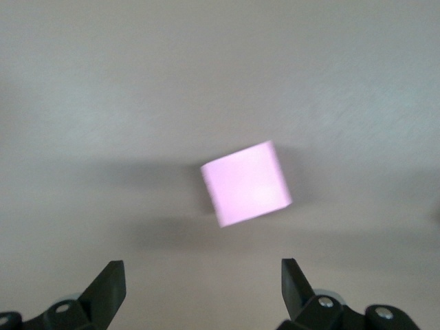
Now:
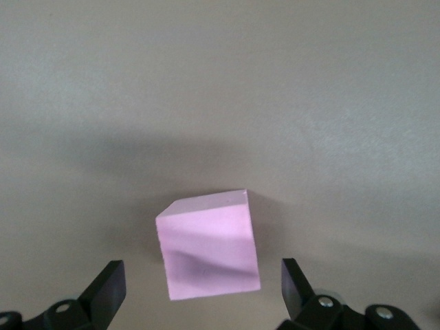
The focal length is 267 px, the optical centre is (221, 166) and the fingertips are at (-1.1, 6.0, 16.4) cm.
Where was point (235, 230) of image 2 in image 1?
[267, 173]
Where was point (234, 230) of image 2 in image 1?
[266, 173]
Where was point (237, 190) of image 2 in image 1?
[263, 142]
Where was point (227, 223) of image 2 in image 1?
[260, 168]
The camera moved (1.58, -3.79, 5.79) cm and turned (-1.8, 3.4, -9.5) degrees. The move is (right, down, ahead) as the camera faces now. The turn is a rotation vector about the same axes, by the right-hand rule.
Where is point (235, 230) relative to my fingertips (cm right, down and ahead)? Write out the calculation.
Match in image 1: (267, 173)
Lens distortion: small
With the camera's turn undone = (267, 173) rotated by (1.8, -3.4, 9.5) degrees = (250, 171)
Parallax in y = 171 − 230 = -59 px
Pixels from centre = 171 − 166 = 5 px
Depth = (focal length × move down − pixels from centre × move ahead) ÷ parallax = (267 × (-3.79) − 5 × 5.79) ÷ (-59) = (-1011.93 − 28.95) ÷ (-59) = -1040.88 ÷ (-59) = 17.6 cm
Right of the camera = (x − centre x) × depth ÷ focal length = (235 − 221) × 17.6 ÷ 267 = 0.9 cm
Down from the camera = (y − centre y) × depth ÷ focal length = (230 − 166) × 17.6 ÷ 267 = 4.2 cm
Offset = (right, down, depth) − fingertips = (0.9, 4.2, 17.6) − (-1.1, 6.0, 16.4) = (2.0, -1.8, 1.2) cm
Is that point where the fingertips would close? maybe
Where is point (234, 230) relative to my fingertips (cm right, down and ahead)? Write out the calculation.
Match in image 1: (266, 173)
Lens distortion: small
With the camera's turn undone = (266, 173) rotated by (1.8, -3.4, 9.5) degrees = (249, 171)
Parallax in y = 171 − 230 = -59 px
Pixels from centre = 171 − 166 = 5 px
Depth = (focal length × move down − pixels from centre × move ahead) ÷ parallax = (267 × (-3.79) − 5 × 5.79) ÷ (-59) = (-1011.93 − 28.95) ÷ (-59) = -1040.88 ÷ (-59) = 17.6 cm
Right of the camera = (x − centre x) × depth ÷ focal length = (234 − 221) × 17.6 ÷ 267 = 0.9 cm
Down from the camera = (y − centre y) × depth ÷ focal length = (230 − 166) × 17.6 ÷ 267 = 4.2 cm
Offset = (right, down, depth) − fingertips = (0.9, 4.2, 17.6) − (-1.1, 6.0, 16.4) = (2.0, -1.8, 1.2) cm
Is that point where the fingertips would close? maybe
